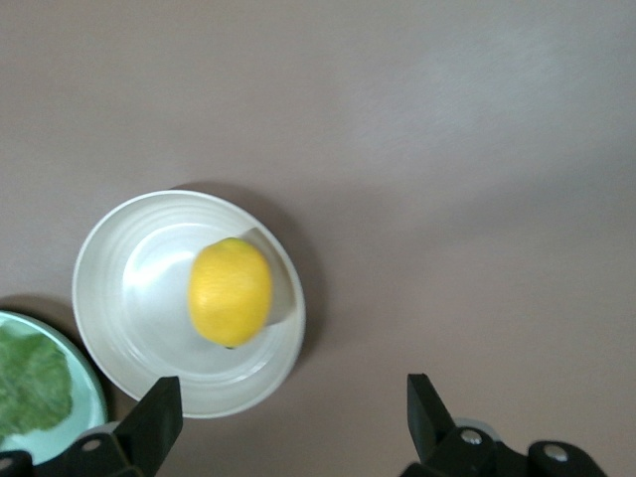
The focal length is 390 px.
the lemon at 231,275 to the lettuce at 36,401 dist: 25 cm
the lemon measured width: 6 cm
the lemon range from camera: 27 cm
